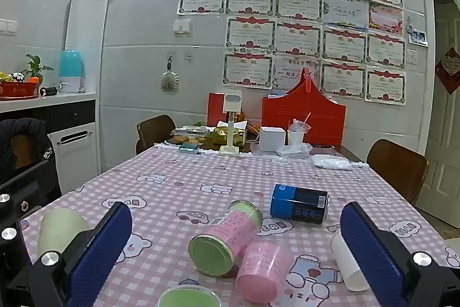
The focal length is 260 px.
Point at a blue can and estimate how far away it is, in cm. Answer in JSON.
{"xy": [300, 202], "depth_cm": 47.5}
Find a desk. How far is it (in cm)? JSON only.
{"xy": [193, 193], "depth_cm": 59.8}
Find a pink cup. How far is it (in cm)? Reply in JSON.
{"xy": [263, 271], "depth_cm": 26.9}
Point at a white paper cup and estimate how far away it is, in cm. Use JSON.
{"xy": [348, 268], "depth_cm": 29.2}
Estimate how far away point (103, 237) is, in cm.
8.4
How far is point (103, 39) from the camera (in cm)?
150.1
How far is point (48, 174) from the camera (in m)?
0.121
